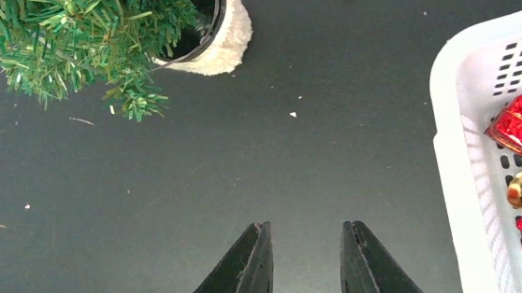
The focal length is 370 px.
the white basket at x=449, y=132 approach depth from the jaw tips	12 centimetres
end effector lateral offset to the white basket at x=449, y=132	9 centimetres right
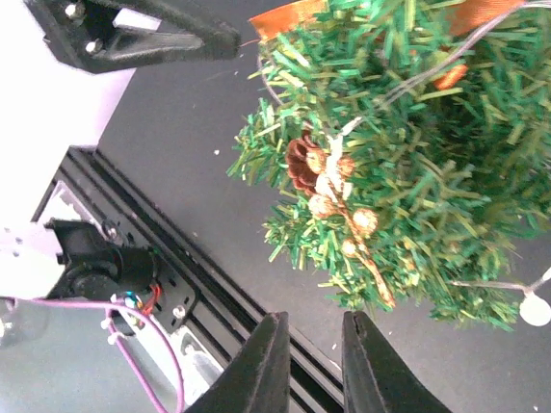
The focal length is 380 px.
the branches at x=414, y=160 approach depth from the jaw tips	7 centimetres
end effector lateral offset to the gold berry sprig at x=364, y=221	2 centimetres right
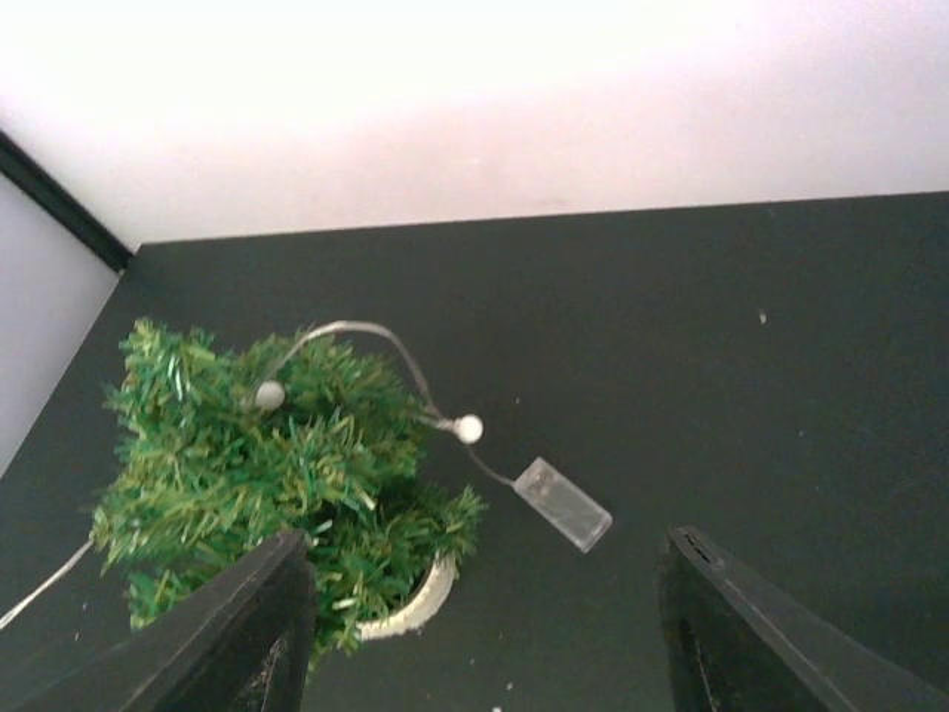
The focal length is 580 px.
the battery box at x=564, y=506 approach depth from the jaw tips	29 centimetres
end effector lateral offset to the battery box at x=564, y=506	7 centimetres right
